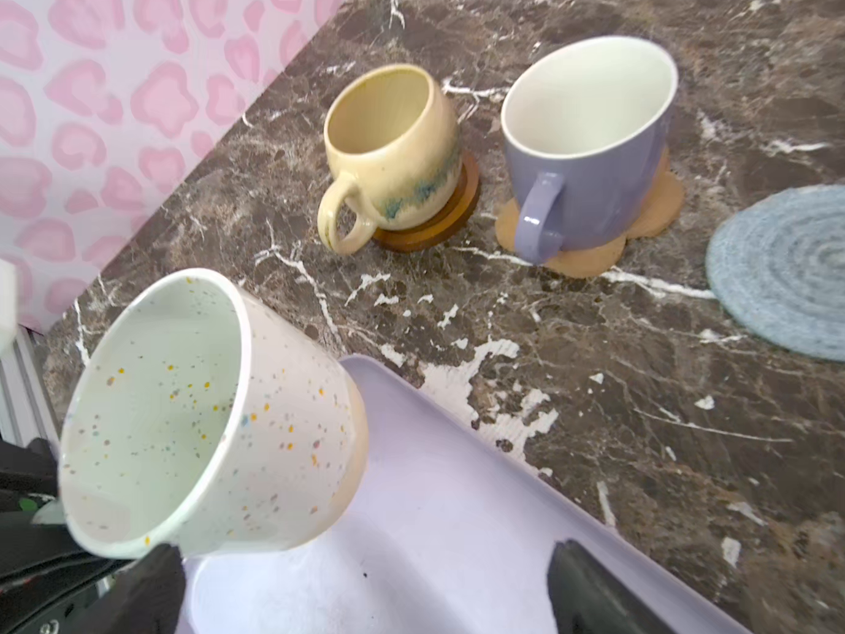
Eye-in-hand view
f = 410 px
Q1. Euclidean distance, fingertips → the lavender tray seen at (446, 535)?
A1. 173 mm

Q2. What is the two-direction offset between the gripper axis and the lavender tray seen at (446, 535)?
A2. 53 mm to the right, then 126 mm down

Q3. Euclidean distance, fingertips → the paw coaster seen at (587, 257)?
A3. 261 mm

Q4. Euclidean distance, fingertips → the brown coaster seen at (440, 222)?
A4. 286 mm

